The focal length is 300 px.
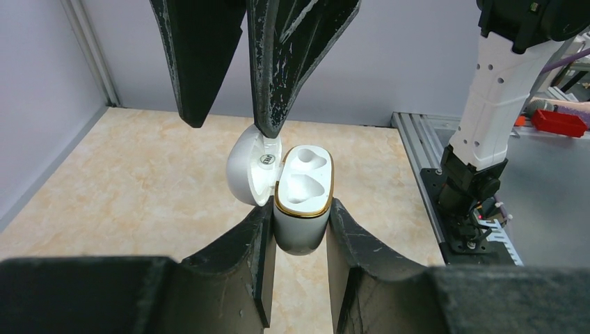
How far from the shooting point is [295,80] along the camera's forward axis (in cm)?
12.7

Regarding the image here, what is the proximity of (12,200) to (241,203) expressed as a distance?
0.389 metres

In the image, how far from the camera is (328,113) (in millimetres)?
800

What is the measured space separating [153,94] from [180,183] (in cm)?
33.3

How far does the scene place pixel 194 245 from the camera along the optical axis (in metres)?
0.476

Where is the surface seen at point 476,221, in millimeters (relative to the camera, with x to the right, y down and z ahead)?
(317, 98, 535)

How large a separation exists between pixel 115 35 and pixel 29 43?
0.549 feet

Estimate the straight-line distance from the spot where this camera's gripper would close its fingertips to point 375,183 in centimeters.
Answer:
48.2

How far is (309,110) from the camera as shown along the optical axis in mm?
792

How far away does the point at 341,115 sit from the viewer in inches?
31.68

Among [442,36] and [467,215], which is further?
[442,36]

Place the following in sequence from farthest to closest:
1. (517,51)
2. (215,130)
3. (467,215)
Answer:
(215,130) > (467,215) > (517,51)

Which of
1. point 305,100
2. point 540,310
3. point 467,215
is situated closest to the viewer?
point 540,310

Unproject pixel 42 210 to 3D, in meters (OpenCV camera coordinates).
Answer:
(-0.432, 0.073, 0.499)

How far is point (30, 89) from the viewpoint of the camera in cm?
54.3

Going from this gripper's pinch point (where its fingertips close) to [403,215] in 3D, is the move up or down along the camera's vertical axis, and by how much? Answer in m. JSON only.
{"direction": "down", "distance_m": 0.070}

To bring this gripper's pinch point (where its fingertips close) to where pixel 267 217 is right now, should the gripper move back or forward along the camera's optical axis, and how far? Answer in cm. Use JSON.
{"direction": "back", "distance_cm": 3.6}

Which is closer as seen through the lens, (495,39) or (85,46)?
(495,39)

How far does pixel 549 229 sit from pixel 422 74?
41.6cm

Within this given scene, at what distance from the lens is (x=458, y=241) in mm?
510

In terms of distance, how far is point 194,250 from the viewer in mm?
469

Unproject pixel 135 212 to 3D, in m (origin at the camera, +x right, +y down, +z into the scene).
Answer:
(-0.281, 0.078, 0.510)

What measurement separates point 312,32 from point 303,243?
8.9cm

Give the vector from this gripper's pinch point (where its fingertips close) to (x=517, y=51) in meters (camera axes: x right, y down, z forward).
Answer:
(0.233, -0.142, 0.168)

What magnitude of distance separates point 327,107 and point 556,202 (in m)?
0.536

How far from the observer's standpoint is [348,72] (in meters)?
0.721

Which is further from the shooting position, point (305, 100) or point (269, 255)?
point (305, 100)
